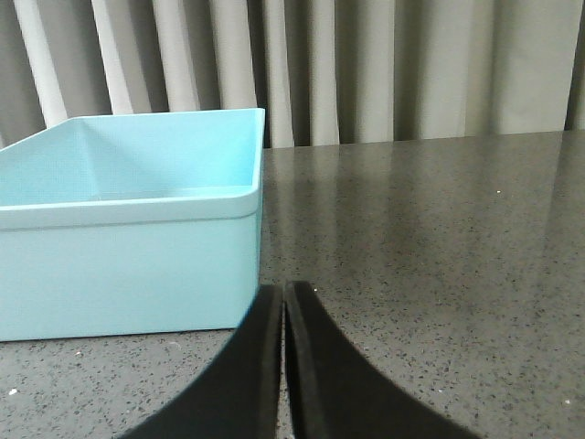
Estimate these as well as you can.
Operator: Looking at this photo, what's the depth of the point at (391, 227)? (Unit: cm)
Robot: around 45.4cm
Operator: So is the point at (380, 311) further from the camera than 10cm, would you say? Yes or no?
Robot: yes
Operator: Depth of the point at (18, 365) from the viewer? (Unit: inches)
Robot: around 11.4in
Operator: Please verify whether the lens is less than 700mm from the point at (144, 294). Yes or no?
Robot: yes
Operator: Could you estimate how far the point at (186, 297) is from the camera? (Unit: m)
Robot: around 0.293m
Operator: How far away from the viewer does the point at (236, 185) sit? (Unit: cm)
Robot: around 58.9cm
